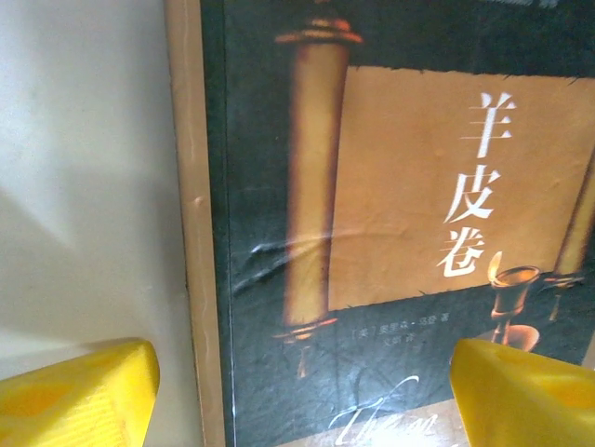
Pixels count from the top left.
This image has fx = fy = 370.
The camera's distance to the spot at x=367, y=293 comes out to 9.5 centimetres.
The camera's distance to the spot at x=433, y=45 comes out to 7.6 centimetres.
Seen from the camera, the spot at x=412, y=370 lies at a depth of 11.2 centimetres.
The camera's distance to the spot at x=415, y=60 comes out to 7.6 centimetres.
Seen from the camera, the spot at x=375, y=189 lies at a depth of 8.5 centimetres.
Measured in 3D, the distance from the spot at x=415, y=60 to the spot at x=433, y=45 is 0.5 centimetres.
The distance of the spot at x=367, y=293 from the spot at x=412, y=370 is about 3.6 centimetres.
